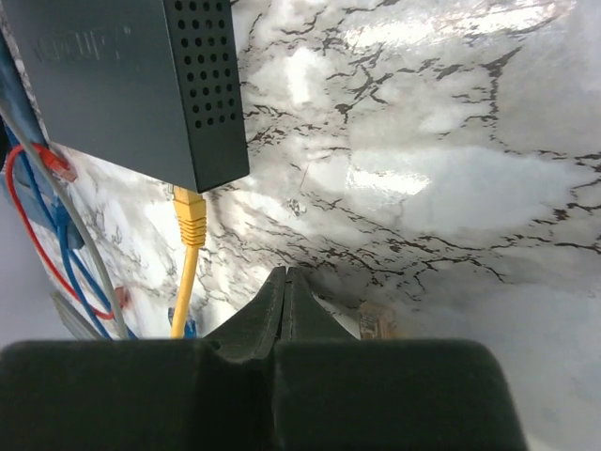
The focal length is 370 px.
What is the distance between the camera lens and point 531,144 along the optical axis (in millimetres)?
79

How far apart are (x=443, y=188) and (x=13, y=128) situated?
348 mm

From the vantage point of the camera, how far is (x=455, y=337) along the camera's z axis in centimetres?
11.1

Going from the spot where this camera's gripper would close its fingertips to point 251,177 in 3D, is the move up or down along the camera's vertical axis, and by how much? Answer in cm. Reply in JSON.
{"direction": "up", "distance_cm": 4.0}

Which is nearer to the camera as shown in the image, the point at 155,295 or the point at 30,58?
the point at 30,58

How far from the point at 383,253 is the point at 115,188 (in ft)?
0.685

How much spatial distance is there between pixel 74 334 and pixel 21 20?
63.4 centimetres

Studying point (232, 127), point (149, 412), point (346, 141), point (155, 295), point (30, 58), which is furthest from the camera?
point (155, 295)

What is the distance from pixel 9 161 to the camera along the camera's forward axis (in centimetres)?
35.9

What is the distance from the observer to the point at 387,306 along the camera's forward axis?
0.411 ft

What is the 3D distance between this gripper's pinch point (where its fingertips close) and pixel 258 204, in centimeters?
3.2

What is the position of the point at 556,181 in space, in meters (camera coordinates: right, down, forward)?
(0.055, -0.010, 0.079)

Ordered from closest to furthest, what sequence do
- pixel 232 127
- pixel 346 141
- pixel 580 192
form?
1. pixel 580 192
2. pixel 346 141
3. pixel 232 127

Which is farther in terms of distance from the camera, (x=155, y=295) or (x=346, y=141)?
(x=155, y=295)

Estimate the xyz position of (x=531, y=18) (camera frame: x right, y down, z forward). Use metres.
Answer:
(0.045, -0.041, 0.071)

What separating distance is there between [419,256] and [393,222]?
0.013 metres

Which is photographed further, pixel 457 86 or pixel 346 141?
pixel 346 141

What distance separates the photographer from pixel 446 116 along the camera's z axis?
0.089m

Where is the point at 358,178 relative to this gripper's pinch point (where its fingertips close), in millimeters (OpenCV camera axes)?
(23, -35, -36)

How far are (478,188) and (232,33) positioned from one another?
0.308ft

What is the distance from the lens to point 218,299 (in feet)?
0.691

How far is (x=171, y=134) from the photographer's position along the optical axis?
0.129 metres

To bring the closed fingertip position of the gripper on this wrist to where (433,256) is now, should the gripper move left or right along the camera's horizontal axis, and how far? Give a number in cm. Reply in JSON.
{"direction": "right", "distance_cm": 4.4}

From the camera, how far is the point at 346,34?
98mm

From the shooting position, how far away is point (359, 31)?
3.76 inches

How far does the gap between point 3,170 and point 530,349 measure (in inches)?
20.65

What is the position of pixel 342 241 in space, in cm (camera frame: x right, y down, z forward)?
(1.4, 0.5, 12.8)
